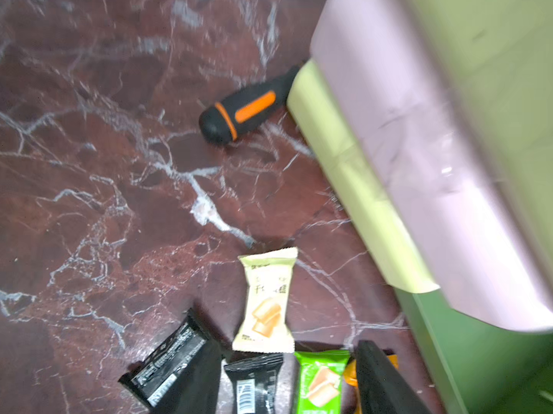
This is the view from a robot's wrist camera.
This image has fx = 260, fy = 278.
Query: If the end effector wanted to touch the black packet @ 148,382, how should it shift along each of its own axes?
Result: 11.2 centimetres left, 12.5 centimetres down and 6.3 centimetres forward
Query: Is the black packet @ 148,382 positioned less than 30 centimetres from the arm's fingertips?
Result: Yep
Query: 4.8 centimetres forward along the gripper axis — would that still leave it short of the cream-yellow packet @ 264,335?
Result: Yep
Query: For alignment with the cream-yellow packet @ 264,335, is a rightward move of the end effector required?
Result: Nope
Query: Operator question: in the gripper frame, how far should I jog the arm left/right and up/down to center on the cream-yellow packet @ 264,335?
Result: 2.1 centimetres left and 11.1 centimetres down
